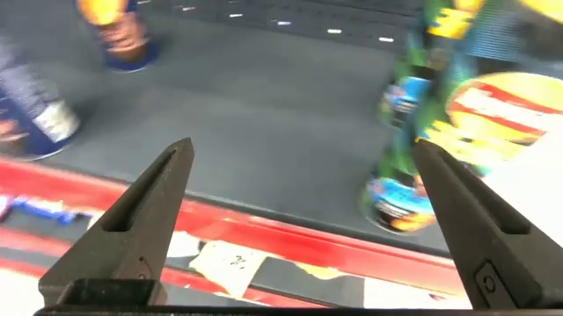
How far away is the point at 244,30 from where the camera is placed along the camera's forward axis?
0.422 metres

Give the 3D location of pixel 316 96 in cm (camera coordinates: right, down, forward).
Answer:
(4.2, -7.2, 34.2)

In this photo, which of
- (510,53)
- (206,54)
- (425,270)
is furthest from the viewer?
(206,54)

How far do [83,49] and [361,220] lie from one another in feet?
1.360

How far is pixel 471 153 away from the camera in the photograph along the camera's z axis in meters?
0.149

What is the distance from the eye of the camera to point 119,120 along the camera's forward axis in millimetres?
309

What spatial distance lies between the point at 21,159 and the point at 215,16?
0.983ft

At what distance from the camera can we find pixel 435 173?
4.17 inches

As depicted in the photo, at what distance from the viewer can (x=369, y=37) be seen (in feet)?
1.332

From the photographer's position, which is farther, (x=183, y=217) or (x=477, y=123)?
(x=183, y=217)

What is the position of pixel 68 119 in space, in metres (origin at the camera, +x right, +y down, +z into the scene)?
(-0.216, -0.039, 0.292)

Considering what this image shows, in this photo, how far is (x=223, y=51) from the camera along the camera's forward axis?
0.389 m

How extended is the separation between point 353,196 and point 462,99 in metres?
0.144

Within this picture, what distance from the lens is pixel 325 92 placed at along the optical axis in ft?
1.142

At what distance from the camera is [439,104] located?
14.9 centimetres

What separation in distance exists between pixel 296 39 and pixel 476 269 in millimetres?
388

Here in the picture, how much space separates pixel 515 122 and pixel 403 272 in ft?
0.535

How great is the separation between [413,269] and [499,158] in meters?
0.132

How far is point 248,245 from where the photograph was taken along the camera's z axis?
261mm

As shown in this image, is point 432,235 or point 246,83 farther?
point 246,83

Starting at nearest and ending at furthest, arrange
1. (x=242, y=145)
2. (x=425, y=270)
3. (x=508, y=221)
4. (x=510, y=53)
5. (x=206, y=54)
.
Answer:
(x=508, y=221), (x=510, y=53), (x=425, y=270), (x=242, y=145), (x=206, y=54)

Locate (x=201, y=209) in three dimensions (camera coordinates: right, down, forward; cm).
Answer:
(-6.9, 4.5, 25.1)
